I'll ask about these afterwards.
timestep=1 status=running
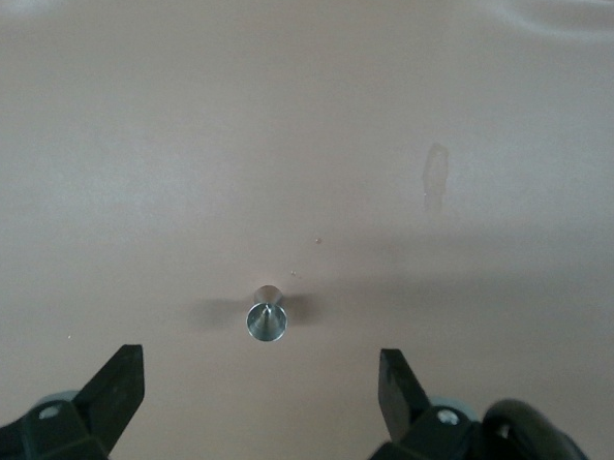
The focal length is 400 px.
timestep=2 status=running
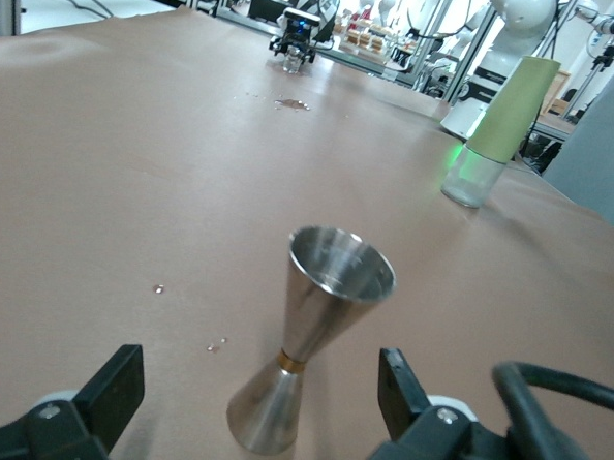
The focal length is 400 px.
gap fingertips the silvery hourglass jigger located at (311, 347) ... 29 mm
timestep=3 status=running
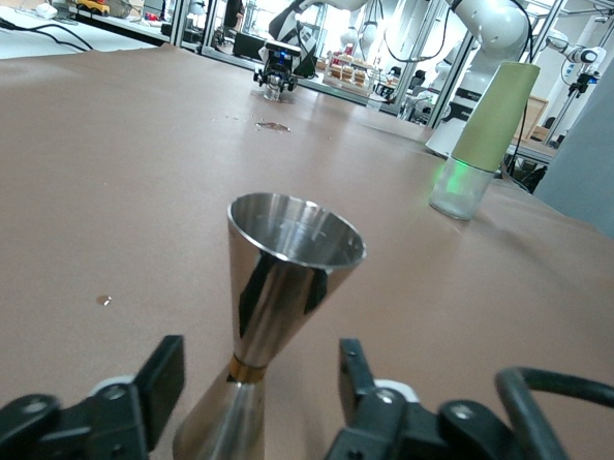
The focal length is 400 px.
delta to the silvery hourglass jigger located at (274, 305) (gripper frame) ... right 7 mm, up 37 mm and back 32 mm
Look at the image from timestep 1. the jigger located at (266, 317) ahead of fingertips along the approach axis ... 320 mm
